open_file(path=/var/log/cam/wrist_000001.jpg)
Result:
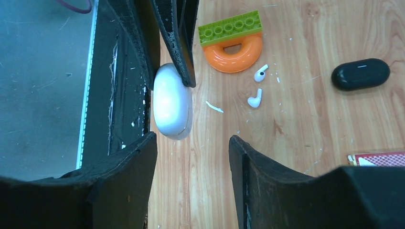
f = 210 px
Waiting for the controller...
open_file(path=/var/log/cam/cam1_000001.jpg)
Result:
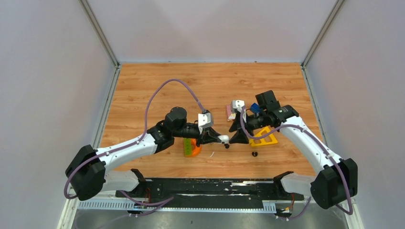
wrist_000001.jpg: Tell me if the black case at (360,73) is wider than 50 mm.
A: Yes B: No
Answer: B
